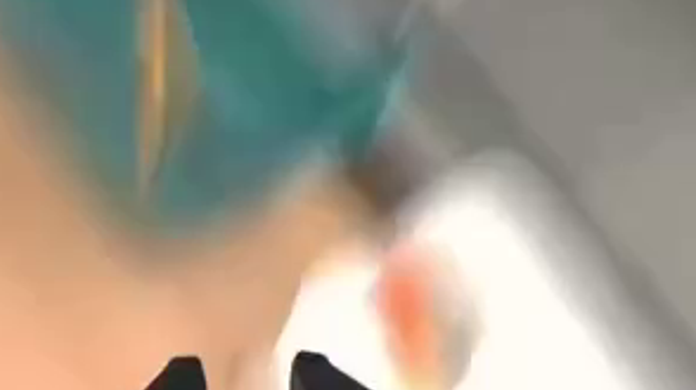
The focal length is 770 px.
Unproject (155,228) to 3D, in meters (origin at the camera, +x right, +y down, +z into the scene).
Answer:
(-0.093, 0.016, 0.361)

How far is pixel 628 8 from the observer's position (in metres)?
2.188

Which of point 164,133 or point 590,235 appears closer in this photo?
point 164,133

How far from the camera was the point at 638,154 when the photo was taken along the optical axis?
1929mm

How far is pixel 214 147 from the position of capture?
0.396 m

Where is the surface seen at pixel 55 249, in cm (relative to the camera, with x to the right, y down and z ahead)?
(-13.3, 2.4, 33.3)

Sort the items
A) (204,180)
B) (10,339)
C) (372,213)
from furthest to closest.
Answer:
(372,213)
(204,180)
(10,339)

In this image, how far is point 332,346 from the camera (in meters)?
0.378

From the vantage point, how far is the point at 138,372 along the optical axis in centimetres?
32.6

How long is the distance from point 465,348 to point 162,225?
0.159 metres

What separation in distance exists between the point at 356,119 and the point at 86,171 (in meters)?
0.132

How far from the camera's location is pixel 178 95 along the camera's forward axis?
0.400 meters

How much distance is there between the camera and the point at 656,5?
2256 millimetres

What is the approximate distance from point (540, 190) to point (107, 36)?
4.644 ft

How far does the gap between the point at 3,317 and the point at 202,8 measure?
19.6cm

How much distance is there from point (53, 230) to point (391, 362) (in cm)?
17.9

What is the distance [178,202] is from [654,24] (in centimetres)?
206.6

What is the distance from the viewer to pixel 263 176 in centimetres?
40.1

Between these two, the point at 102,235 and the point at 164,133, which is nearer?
the point at 102,235

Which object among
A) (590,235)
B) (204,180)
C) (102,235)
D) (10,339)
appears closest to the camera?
(10,339)

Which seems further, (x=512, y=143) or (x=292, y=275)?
(x=512, y=143)

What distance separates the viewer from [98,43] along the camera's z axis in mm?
391

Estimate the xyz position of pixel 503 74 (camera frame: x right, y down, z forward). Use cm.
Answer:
(32.8, -26.4, 183.6)
